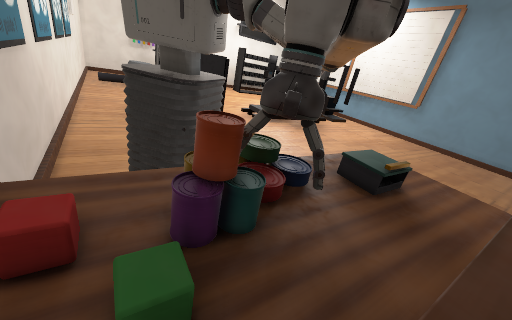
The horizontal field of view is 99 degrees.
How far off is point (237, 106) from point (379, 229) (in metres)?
5.00

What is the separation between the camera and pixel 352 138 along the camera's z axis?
438.0 cm

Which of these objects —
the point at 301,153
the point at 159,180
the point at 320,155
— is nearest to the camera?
the point at 320,155

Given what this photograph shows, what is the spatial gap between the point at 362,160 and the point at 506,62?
18.601ft

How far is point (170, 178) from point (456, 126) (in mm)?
5968

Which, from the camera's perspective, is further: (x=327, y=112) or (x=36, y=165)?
(x=327, y=112)

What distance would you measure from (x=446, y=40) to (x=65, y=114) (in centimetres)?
670.4

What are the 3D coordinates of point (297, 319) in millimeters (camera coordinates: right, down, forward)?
(38, 146, 200)

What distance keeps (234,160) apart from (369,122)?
660.1 centimetres

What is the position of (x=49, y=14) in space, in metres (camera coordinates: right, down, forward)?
(-2.041, -1.438, 2.153)

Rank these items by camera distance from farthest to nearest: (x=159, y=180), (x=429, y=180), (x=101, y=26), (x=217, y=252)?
1. (x=101, y=26)
2. (x=429, y=180)
3. (x=159, y=180)
4. (x=217, y=252)

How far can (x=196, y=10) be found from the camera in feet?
2.37

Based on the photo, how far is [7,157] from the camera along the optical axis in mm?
1045

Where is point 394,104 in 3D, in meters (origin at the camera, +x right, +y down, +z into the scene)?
(3.446, -1.381, 5.421)

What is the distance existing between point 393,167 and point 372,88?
632.5 centimetres

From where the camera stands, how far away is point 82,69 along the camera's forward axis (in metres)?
4.83

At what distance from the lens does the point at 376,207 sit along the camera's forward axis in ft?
1.36

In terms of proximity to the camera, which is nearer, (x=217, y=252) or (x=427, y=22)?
(x=217, y=252)

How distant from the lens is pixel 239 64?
7089 millimetres

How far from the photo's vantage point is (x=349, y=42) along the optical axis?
0.985 feet

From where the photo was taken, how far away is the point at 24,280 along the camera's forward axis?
0.19 m

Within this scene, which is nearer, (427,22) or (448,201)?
(448,201)

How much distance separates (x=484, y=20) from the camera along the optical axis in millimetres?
4047
